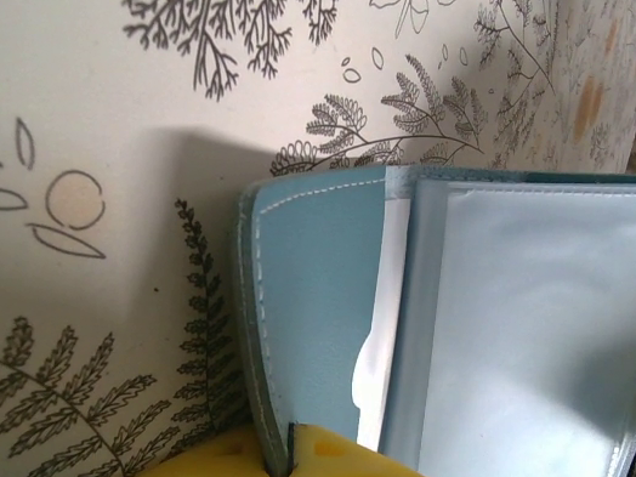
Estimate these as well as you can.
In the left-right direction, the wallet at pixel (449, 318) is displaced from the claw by 4cm right.
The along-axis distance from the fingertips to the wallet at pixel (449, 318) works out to 3cm.
